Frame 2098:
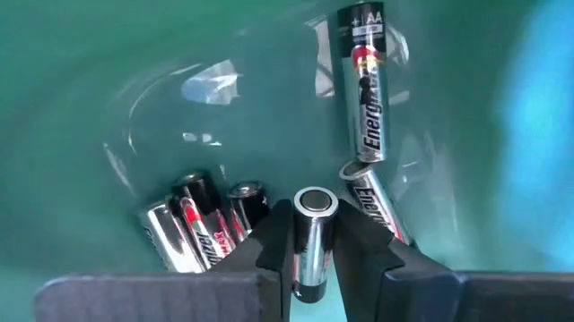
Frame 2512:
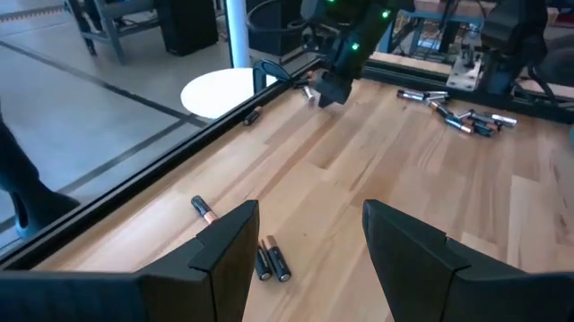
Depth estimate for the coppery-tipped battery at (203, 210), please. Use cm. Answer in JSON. {"estimate_cm": 33.8}
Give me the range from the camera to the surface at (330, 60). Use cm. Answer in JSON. {"estimate_cm": 46.0}
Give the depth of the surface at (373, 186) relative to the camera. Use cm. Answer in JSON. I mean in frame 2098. {"estimate_cm": 9.7}
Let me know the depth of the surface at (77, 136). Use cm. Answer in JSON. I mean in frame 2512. {"estimate_cm": 205.5}
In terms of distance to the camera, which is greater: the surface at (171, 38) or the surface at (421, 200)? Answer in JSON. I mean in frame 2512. {"estimate": "surface at (171, 38)"}
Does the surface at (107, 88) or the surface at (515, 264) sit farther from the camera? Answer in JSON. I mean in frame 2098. {"estimate": "surface at (515, 264)"}
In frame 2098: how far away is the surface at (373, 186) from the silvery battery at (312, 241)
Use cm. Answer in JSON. {"estimate_cm": 2.8}
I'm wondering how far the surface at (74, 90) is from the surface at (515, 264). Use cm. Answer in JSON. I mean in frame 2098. {"estimate_cm": 19.1}
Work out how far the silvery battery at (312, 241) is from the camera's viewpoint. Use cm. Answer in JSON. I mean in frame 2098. {"estimate_cm": 9.0}
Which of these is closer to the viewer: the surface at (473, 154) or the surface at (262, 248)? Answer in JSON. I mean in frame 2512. {"estimate": "surface at (262, 248)"}
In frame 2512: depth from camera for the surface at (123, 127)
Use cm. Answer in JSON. {"estimate_cm": 212.4}
